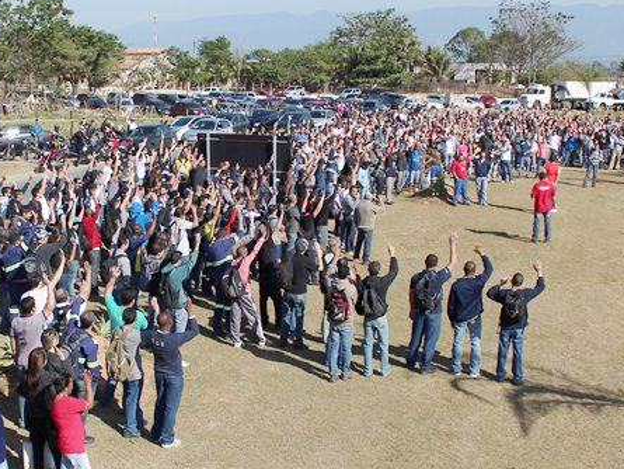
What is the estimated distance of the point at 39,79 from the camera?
5727 cm

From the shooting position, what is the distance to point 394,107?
54532mm

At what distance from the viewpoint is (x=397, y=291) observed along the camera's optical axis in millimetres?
15384

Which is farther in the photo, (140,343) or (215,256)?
(215,256)

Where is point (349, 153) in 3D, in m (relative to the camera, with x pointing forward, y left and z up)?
(23.42, -1.02, 2.18)

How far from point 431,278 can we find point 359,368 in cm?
157

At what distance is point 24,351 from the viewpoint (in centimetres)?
888

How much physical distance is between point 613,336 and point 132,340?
769cm

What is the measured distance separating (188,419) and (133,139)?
23695 mm

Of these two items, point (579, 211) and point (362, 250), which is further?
point (579, 211)

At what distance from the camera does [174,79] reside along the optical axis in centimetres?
7834

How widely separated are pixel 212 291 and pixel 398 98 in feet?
156

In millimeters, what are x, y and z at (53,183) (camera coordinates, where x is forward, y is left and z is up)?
(16925, 5050, 1002)

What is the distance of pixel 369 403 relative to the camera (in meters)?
10.2

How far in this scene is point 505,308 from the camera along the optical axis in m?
10.6

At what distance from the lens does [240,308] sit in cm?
1183

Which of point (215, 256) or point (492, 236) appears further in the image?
point (492, 236)

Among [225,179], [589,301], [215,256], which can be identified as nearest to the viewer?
[215,256]

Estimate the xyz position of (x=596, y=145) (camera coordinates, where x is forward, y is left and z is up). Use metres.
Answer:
(28.44, -9.30, 2.91)

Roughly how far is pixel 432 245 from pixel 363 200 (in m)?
2.64

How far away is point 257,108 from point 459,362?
38537 millimetres

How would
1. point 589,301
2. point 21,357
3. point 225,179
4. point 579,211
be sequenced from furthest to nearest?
1. point 579,211
2. point 225,179
3. point 589,301
4. point 21,357

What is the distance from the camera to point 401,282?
15970 mm
